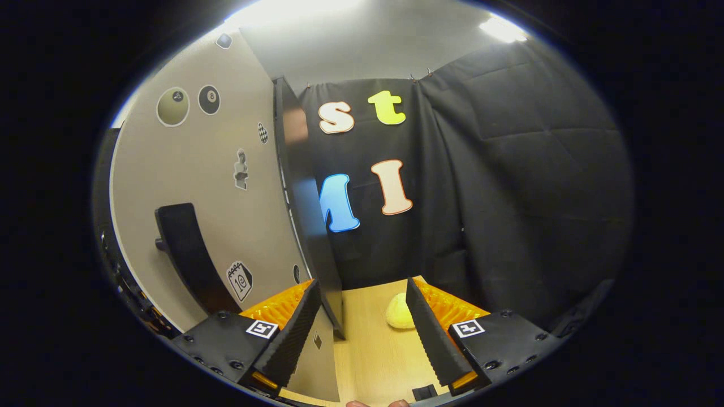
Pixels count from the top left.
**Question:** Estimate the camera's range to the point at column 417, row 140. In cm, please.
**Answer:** about 30.7 cm

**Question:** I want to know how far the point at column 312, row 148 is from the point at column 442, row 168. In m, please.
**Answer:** about 0.229 m

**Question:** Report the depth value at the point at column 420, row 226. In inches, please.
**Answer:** about 12.4 in

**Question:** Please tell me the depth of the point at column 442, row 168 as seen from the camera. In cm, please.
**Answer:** about 28.9 cm

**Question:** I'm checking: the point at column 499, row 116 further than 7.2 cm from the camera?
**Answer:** yes

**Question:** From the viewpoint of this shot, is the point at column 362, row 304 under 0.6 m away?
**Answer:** yes

